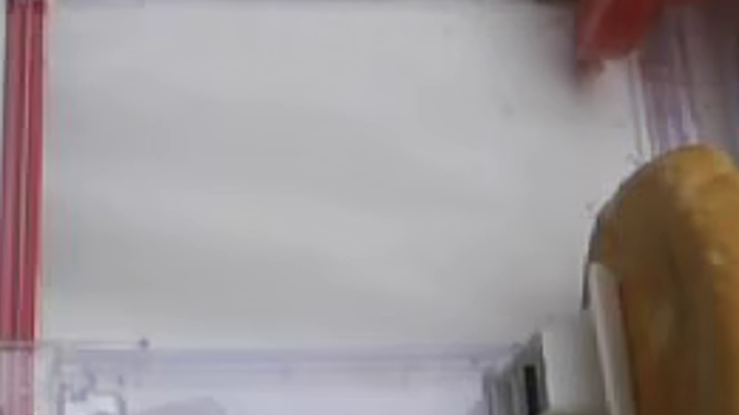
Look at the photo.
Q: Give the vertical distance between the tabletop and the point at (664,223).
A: 78 mm
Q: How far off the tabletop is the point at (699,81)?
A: 0 mm
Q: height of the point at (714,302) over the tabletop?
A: 93 mm
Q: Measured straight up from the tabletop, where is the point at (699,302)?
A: 87 mm
